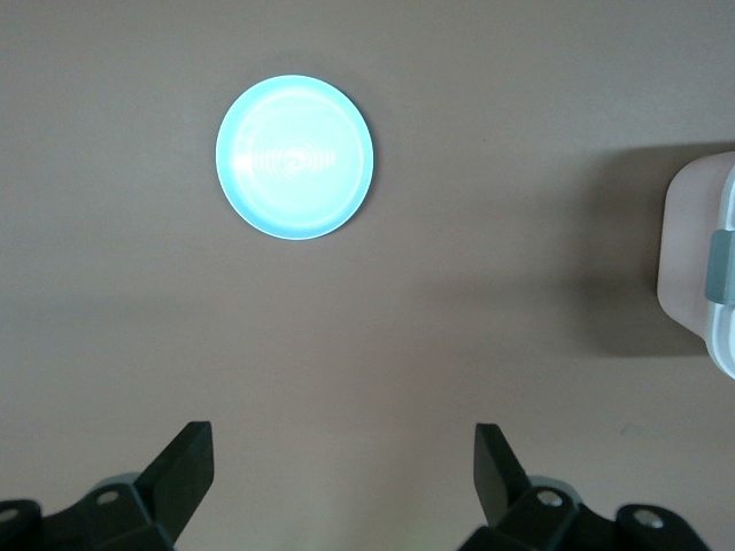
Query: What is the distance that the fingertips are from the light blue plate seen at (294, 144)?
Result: roughly 17 inches
